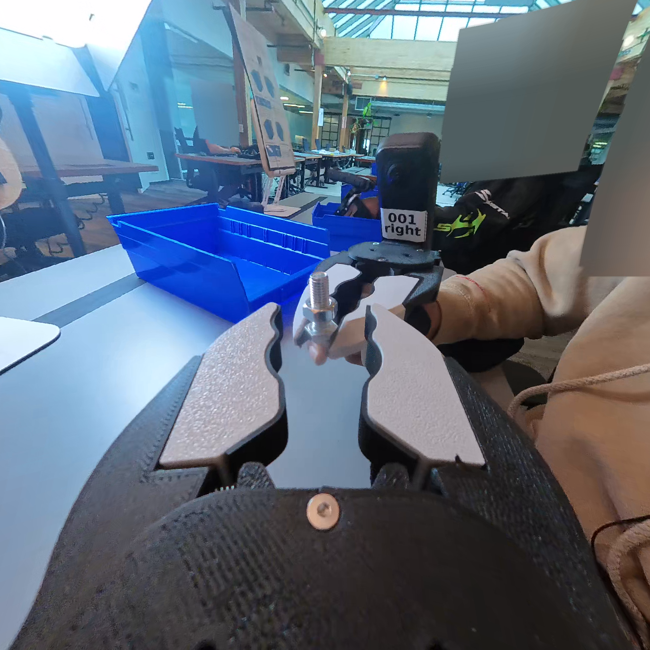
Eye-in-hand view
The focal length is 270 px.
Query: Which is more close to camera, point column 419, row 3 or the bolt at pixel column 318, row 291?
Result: The bolt at pixel column 318, row 291
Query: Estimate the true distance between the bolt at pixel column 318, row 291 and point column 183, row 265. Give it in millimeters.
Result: Around 318 millimeters
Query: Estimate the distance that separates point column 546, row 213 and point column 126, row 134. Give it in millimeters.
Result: Around 5691 millimeters
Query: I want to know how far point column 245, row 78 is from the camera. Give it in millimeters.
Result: Around 4378 millimeters
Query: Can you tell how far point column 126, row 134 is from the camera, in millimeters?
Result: Around 4212 millimeters
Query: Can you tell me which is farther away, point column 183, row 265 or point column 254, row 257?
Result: Point column 254, row 257
